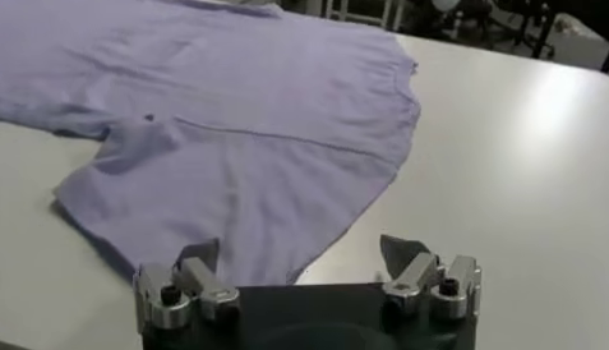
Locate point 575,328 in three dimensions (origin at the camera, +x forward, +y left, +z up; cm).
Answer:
(21.1, -13.9, -7.9)

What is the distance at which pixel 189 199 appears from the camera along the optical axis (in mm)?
260

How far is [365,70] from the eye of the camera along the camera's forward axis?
479 mm

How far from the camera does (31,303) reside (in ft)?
0.628

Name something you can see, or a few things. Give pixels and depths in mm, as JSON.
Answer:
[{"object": "sleeve", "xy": [217, 220], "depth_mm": 248}]

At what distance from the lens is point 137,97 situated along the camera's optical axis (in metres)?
0.366

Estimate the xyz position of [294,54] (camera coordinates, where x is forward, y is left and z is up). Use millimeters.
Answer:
(502, 12, 142)

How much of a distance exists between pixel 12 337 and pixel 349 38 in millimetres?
507

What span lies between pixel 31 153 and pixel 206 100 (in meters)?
0.142

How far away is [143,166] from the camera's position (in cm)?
28.3

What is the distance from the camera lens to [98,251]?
22.3cm

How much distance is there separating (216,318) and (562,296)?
191 millimetres

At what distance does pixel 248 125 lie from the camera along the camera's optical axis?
344mm

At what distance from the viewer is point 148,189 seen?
10.40 inches

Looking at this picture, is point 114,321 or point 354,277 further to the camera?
point 354,277

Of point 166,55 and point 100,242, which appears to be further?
point 166,55

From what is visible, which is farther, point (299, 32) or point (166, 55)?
point (299, 32)

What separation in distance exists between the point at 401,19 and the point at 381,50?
128.25 inches
